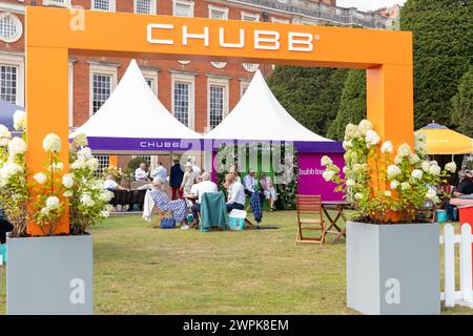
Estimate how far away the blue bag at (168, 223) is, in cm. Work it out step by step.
Edge pixels: (160, 223), (175, 223)
True size ~ 39.7 cm
Apparent size = 175 - 160 = 15 px
Focal length ~ 640 px
Distance from the camera = focal length * true size / apparent size = 640 * 39.7 / 15 = 1693.9 cm
